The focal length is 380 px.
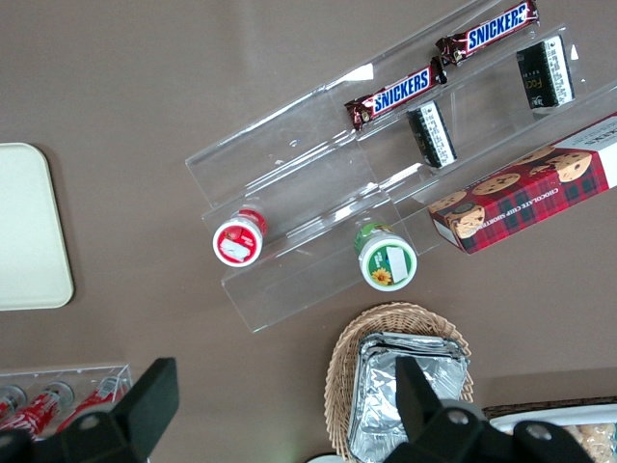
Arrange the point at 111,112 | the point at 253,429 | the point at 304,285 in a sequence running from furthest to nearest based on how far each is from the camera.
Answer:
1. the point at 253,429
2. the point at 111,112
3. the point at 304,285

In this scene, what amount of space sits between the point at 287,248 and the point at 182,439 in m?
0.426

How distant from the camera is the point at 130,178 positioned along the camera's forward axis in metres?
0.563

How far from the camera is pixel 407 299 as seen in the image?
614 mm

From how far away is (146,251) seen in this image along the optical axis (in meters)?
0.589

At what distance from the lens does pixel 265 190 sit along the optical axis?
22.18 inches

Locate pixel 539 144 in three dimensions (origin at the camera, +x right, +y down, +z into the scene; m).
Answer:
(0.325, -0.122, 0.556)

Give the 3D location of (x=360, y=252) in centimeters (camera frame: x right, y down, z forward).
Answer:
(4.9, 2.5, 41.2)

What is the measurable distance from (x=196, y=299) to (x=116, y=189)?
0.204m

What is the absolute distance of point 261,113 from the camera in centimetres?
54.2

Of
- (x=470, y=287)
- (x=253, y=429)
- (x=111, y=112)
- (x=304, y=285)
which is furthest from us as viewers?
(x=253, y=429)

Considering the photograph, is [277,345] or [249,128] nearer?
[249,128]

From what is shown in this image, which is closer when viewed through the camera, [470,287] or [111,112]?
[111,112]

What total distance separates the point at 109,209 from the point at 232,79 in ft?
0.873

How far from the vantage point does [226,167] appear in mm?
556

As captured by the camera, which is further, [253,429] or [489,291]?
[253,429]

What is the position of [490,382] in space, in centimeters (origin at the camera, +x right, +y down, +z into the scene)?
(29.9, 26.2, 65.5)

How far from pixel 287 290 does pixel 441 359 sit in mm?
240

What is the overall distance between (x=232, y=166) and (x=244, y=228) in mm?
179

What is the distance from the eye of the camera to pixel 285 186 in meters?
0.564

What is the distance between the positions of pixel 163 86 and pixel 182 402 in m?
0.520

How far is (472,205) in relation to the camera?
1.261ft

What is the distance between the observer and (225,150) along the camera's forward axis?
54.9 cm
